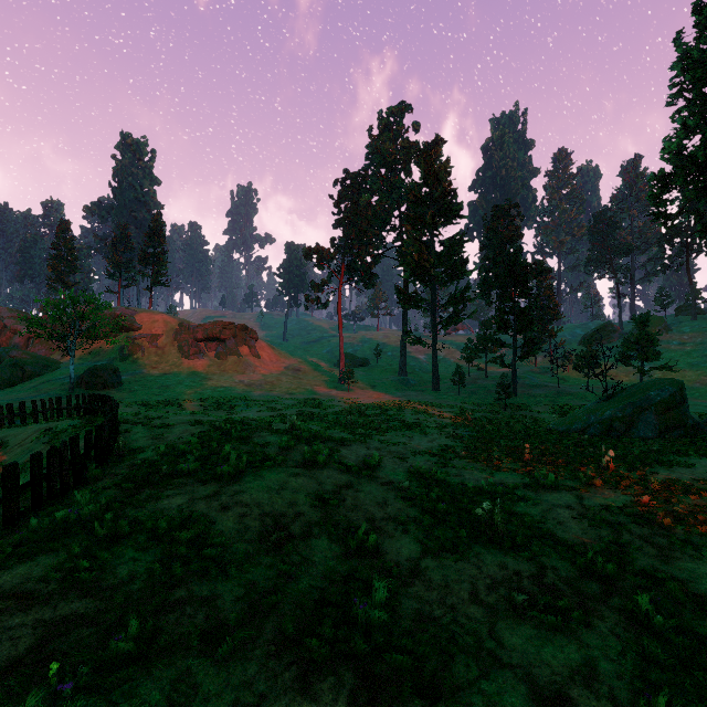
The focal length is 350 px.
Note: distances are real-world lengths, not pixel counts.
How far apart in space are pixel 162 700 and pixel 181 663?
39cm

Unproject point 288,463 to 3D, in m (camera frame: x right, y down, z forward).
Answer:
(-1.75, 2.98, 9.57)

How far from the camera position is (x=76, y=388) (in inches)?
1430

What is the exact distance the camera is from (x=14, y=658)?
3.95 m

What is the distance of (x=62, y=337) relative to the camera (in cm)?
3312

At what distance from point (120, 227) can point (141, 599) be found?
75425mm

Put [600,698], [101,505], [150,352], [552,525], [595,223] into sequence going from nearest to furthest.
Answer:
1. [600,698]
2. [101,505]
3. [552,525]
4. [150,352]
5. [595,223]

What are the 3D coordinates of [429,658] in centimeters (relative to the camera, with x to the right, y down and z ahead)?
(96, 389, 450)

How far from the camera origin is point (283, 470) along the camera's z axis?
905cm

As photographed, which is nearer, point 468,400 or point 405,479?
point 405,479

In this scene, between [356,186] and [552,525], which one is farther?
[356,186]

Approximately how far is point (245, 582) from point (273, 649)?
115 cm

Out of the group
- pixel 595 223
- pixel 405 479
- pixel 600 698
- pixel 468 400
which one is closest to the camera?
pixel 600 698

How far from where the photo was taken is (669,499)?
977 centimetres

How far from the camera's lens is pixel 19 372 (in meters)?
41.5

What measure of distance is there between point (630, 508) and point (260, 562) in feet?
31.2

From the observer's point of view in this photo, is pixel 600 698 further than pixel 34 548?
No

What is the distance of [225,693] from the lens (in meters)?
3.89

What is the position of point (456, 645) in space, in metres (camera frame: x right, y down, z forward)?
(1.38, 3.90, 4.71)

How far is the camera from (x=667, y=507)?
30.4 ft

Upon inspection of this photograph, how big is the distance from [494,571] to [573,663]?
2027 mm

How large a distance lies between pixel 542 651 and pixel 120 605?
560cm

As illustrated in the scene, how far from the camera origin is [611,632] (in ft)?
16.2
